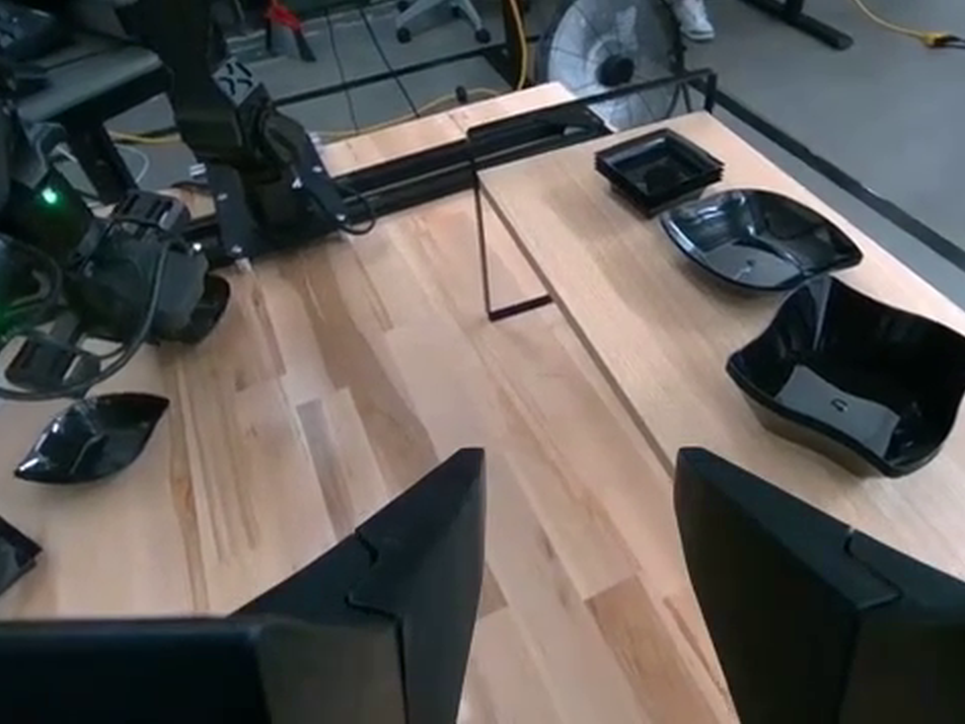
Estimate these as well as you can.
Based on this photo, does the end effector appear left of the square black mini plate at x=657, y=167?
Options: Yes | No
Yes
To bring the square black mini plate at x=657, y=167 to the glossy black mini shaped plate at x=854, y=376, is the motion to the right or to the left in the image?
Options: left | right
right
Vertical direction only, in the image: which way is the glossy black mini shaped plate at x=854, y=376 from the square black mini plate at x=657, y=167, up or down?
Options: up | down
down
